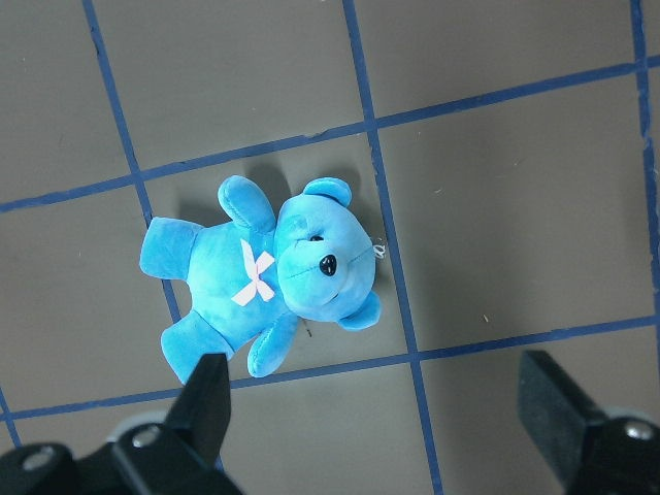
The spot at pixel (153, 358) and the spot at pixel (260, 366): which of them is farther from the lens? spot at pixel (153, 358)
Estimate how far from the lens the spot at pixel (502, 386) is. Answer in inches. 18.5
How far is the spot at pixel (260, 366) to the spot at pixel (457, 370)? Answer in inches. 7.7
Could you work out the distance between the spot at pixel (2, 264) and the spot at pixel (124, 295)? Answer in inches. 5.4
